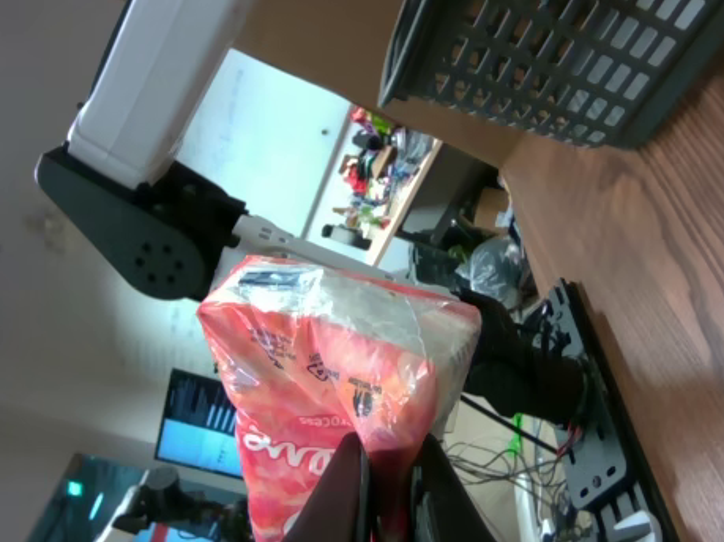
3D dist the spot at <338, 134> to the spot at <93, 506> ... 368.6 cm.
3D dist the spot at <142, 285> to the spot at <674, 13> ... 50.1 cm.
3D dist the spot at <238, 96> to the spot at <653, 404> ... 250.6 cm.
camera range to the spot at <338, 134> ... 261.1 cm.
viewer distance to the spot at <93, 506> ... 424.0 cm.
